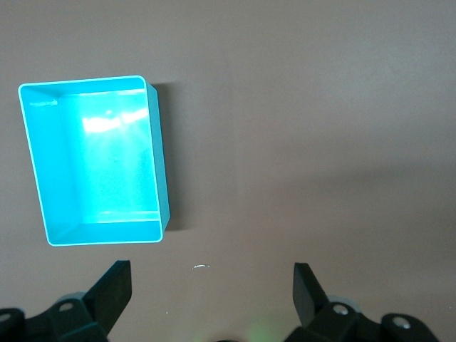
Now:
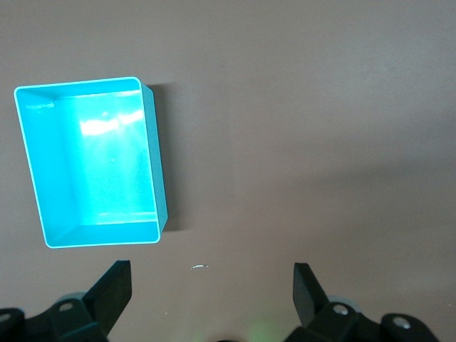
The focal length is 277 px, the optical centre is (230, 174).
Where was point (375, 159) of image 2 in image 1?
[378, 161]
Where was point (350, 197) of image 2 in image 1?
[353, 199]
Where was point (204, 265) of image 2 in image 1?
[205, 265]
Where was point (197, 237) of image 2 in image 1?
[199, 237]
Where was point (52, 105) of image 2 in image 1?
[55, 102]
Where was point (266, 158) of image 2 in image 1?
[270, 159]
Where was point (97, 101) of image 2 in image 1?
[101, 99]
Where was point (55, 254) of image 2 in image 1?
[57, 252]
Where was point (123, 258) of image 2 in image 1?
[124, 257]
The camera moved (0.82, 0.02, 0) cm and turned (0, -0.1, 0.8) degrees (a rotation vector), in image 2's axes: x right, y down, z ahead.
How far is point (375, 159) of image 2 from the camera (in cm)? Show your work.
Same point in image 1: (378, 161)
Lens distortion: small
Without the rotation = (378, 161) rotated by (0, 0.1, -0.8) degrees = (378, 159)
Disparity in x = 378 - 375 = 3 px, too small to triangulate
Estimated depth ≈ 61.1 cm
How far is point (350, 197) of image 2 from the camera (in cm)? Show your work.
Same point in image 1: (353, 199)
Lens distortion: small
Without the rotation = (353, 199) rotated by (0, 0.1, -0.8) degrees = (354, 197)
Disparity in x = 354 - 350 = 4 px, too small to triangulate
Estimated depth ≈ 62.8 cm
